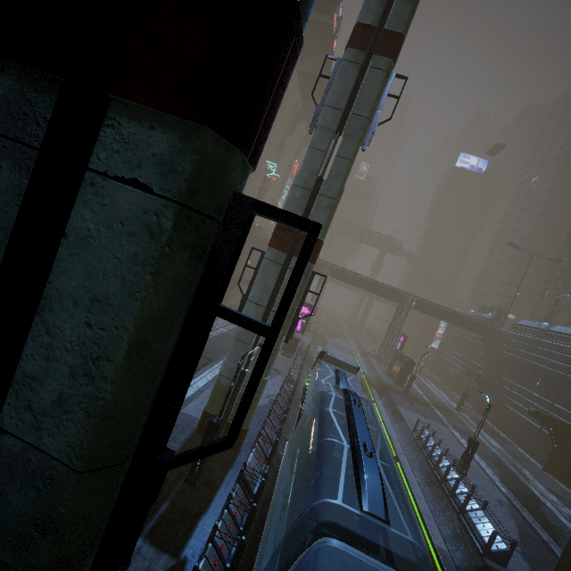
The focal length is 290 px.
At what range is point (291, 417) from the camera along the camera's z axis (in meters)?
19.1

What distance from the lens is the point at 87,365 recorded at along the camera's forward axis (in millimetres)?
2000

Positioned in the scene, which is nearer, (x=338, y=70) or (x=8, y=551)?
(x=8, y=551)

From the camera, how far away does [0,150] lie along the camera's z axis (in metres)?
2.12

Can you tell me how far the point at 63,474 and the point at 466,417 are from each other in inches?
1649

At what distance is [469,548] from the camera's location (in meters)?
13.1

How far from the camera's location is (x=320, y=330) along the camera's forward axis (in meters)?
61.2

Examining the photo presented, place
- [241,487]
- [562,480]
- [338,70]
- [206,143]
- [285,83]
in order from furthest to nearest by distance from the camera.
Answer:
[562,480]
[338,70]
[241,487]
[285,83]
[206,143]

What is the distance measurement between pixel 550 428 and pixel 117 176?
37928 mm

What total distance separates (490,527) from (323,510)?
42.4ft

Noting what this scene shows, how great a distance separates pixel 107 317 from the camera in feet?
6.49

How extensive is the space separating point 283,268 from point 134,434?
1029cm

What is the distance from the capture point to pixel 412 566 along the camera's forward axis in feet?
39.1

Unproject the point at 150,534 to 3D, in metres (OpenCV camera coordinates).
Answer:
(-3.86, 7.12, 8.16)

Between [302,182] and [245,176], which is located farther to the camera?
[302,182]

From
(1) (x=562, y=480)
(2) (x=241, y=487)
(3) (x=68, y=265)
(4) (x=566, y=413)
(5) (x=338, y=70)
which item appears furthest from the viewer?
(4) (x=566, y=413)

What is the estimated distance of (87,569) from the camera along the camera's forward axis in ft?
8.28

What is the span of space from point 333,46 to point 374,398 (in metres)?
46.9

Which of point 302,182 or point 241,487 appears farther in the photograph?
point 302,182

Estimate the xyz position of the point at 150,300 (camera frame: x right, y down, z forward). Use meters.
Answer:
(-0.93, 0.10, 1.96)

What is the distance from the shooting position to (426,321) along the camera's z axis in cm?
6981

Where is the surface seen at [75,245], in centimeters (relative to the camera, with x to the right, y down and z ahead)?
(-148, -28, 202)

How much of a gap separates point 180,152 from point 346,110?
486 inches
